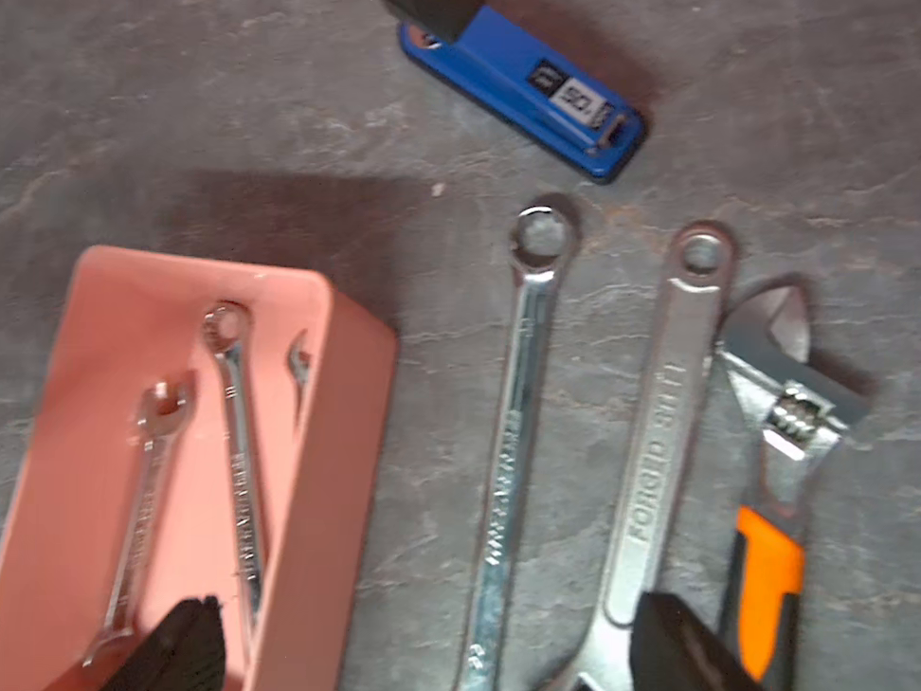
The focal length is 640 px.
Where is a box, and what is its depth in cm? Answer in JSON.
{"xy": [328, 484], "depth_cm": 27.4}
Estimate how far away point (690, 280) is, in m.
0.279
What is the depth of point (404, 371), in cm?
33.1
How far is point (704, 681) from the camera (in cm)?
7.8
